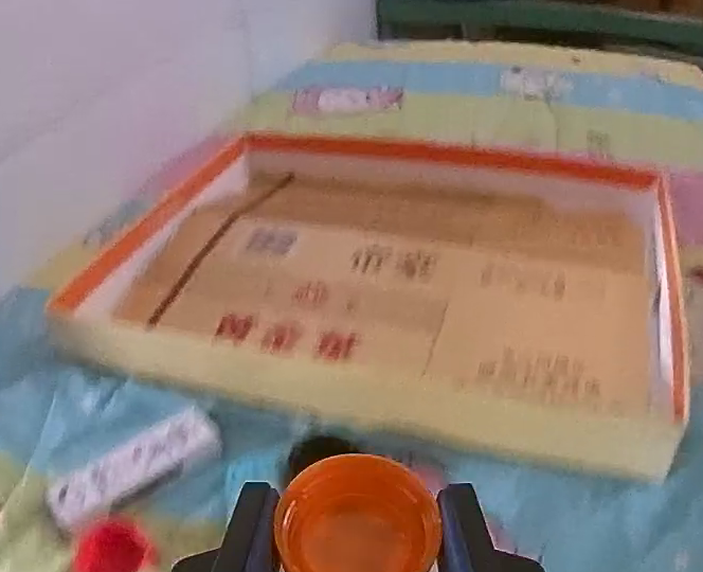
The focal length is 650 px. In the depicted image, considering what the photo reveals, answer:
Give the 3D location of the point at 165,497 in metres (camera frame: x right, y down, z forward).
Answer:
(-0.075, 0.084, 0.245)

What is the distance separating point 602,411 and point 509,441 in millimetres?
40

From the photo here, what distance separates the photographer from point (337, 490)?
0.117 m

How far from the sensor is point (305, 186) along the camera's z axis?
46.0cm

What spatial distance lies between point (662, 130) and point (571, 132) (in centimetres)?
9.6

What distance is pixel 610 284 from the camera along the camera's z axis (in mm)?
332

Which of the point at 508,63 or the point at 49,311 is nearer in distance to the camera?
the point at 49,311

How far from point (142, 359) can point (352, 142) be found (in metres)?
0.228

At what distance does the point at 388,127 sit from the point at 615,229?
0.240m

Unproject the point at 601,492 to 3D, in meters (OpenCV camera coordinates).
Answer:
(0.096, 0.078, 0.228)

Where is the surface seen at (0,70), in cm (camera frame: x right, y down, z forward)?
(-22.3, -14.1, 35.9)

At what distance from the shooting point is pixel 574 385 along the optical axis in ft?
0.909

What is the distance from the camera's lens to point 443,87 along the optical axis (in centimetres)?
64.8

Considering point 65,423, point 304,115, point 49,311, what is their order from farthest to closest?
point 304,115 → point 49,311 → point 65,423

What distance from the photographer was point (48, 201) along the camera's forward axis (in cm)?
41.8

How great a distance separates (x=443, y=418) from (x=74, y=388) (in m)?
0.181

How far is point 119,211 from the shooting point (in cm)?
46.9

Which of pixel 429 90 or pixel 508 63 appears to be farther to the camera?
pixel 508 63

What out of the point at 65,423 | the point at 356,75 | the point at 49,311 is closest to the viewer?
the point at 65,423

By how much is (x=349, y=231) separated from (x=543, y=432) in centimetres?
19.8

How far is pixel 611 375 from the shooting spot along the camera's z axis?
27.9cm

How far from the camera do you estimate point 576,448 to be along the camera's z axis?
0.766 ft

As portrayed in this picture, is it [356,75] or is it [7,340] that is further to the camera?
[356,75]
